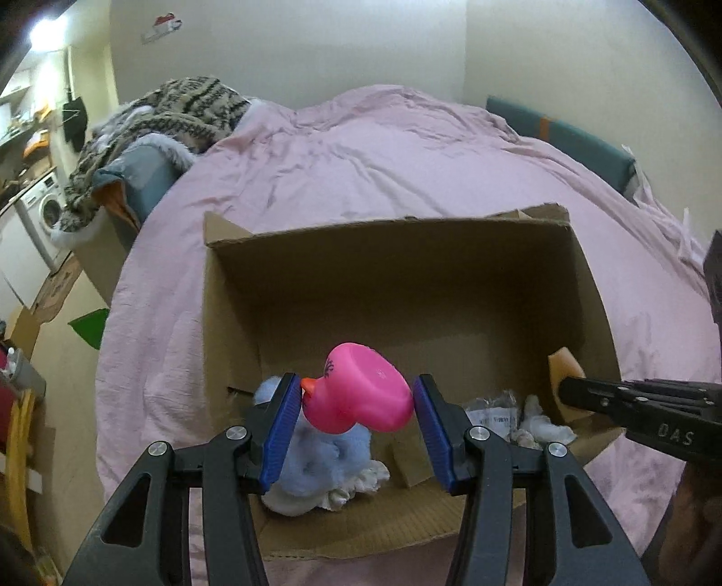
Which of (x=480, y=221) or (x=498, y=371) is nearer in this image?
(x=480, y=221)

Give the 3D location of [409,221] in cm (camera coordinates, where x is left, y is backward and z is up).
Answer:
(-3.2, -16.1, 5.2)

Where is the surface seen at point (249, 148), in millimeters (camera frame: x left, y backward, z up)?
(341, -729, 499)

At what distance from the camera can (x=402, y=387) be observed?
0.11 m

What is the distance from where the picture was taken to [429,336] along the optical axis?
0.800 feet

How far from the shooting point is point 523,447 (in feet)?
0.22

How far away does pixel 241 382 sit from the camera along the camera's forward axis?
0.17 meters

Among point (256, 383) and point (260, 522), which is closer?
point (260, 522)

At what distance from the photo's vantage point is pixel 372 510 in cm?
15.2

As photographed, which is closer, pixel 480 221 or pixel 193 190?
pixel 480 221

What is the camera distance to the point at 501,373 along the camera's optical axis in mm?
235

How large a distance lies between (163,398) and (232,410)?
15.0cm

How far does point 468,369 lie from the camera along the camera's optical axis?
23.5 centimetres

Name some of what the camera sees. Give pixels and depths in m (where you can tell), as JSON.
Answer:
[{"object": "light blue plush", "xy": [315, 459], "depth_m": 0.139}, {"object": "pink duvet", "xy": [384, 157], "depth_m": 0.710}, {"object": "open cardboard box", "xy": [406, 270], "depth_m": 0.219}, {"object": "clear plastic bag", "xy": [491, 410]}, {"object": "patterned blanket", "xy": [171, 117], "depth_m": 0.399}, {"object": "washing machine", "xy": [45, 211]}]

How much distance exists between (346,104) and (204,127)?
0.86m

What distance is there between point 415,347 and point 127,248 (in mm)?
509

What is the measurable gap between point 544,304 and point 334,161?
688 millimetres

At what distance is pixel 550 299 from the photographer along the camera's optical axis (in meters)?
0.22
